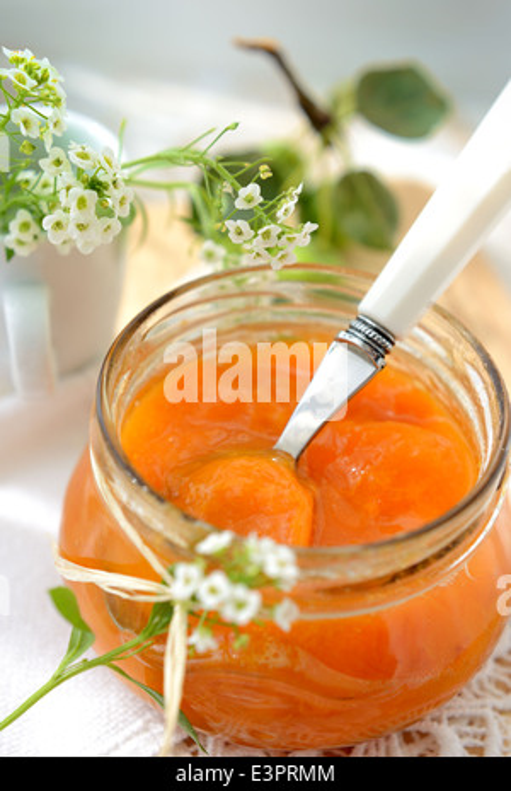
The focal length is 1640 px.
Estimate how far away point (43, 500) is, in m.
0.385
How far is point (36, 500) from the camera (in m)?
0.385
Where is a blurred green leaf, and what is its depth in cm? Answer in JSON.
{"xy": [401, 101], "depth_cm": 47.5}
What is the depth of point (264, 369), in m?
0.343
